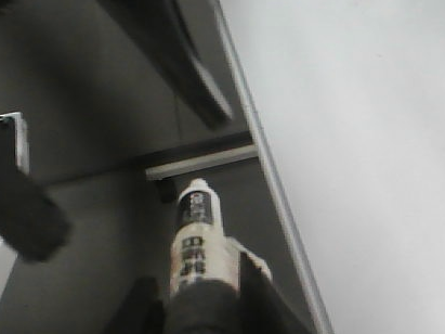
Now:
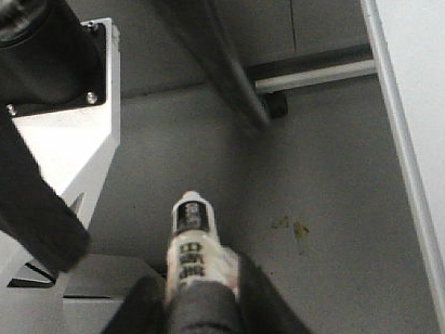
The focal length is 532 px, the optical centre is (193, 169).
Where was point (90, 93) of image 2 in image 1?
hidden
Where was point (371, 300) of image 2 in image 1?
out of view
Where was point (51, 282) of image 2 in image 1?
out of view
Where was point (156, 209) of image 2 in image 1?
[51, 308]
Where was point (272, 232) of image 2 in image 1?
hidden
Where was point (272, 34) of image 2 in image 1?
[159, 126]
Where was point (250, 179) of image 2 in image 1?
[147, 264]
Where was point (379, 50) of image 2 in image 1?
[258, 134]
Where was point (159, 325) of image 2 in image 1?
on the gripper
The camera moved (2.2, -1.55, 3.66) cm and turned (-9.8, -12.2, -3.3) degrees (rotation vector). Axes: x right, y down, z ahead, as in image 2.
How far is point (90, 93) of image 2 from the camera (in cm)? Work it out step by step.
In image 1: hidden, so can't triangulate
Depth by eye ≈ 43.7 cm
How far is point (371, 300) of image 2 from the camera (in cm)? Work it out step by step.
In image 1: out of view, so can't triangulate
Depth by eye ≈ 105.6 cm
